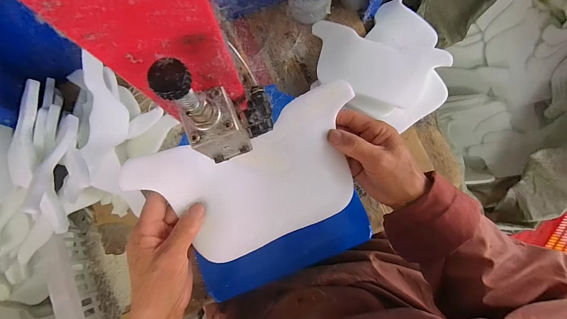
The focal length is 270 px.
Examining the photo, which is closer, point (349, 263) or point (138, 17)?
point (138, 17)

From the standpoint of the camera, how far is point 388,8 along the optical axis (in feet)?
1.749

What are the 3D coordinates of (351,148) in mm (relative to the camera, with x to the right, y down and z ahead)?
(73, -12, 293)

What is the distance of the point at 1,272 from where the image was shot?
1.495ft

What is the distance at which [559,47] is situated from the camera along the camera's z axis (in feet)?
2.396

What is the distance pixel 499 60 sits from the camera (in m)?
0.785

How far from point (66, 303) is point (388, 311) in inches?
17.47

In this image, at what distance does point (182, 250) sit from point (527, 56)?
999 mm

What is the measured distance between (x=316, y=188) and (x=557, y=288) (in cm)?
26.2

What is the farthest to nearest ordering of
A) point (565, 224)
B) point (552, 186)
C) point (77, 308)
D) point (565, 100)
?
point (565, 224)
point (565, 100)
point (552, 186)
point (77, 308)

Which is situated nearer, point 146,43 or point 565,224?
point 146,43

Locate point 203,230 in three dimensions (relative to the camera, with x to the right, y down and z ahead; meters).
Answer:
(-0.086, 0.076, 0.292)

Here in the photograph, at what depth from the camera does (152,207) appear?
0.283 m

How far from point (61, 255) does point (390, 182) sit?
1.576 feet

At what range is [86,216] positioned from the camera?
0.484m

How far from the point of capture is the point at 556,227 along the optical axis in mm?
1050

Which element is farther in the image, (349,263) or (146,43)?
(349,263)

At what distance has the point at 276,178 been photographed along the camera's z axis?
305 millimetres

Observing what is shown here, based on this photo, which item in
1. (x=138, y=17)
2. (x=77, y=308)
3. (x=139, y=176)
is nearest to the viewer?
(x=138, y=17)

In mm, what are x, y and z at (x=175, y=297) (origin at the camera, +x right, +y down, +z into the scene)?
(-104, 132, 260)

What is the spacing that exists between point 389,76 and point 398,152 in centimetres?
26.4

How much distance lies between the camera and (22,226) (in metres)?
0.436

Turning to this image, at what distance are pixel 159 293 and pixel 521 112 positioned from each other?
0.995m
